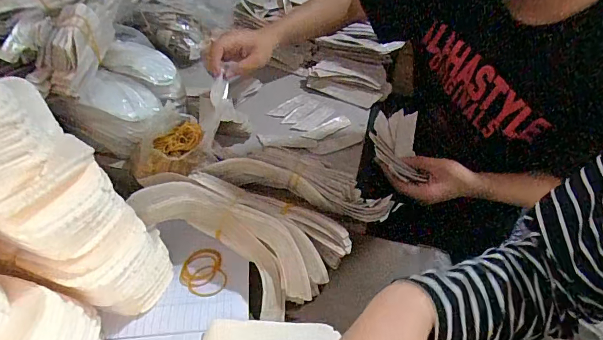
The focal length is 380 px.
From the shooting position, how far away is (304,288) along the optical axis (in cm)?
41.5

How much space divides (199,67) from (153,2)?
0.516 feet

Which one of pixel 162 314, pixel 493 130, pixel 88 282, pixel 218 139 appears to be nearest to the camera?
pixel 88 282

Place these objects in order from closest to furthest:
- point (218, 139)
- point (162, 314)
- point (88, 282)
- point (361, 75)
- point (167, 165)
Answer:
point (88, 282) → point (162, 314) → point (167, 165) → point (218, 139) → point (361, 75)

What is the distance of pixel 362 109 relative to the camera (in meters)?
0.70

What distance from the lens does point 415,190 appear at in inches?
23.03

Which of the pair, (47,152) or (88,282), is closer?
(47,152)

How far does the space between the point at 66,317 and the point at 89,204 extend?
9.2cm

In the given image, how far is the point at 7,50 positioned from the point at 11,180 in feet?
1.03

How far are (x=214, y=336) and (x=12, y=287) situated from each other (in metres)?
0.18

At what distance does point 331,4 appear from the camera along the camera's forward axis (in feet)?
2.64

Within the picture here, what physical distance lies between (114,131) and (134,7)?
342 mm

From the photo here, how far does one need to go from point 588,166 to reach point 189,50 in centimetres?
70.6

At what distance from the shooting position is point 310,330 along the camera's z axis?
40.2 centimetres

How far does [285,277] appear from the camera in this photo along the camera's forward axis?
0.41 meters

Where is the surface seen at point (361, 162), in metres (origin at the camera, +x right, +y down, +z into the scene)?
(0.092, -0.011, 0.588)

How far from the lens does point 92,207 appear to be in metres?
0.29

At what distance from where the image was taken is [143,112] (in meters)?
0.54

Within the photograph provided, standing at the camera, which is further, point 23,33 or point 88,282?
point 23,33

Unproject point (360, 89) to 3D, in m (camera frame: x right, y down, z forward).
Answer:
(0.112, -0.153, 0.729)

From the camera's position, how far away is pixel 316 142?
62.9 cm

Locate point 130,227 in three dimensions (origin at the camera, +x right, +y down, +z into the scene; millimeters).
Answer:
(-153, 51, 343)
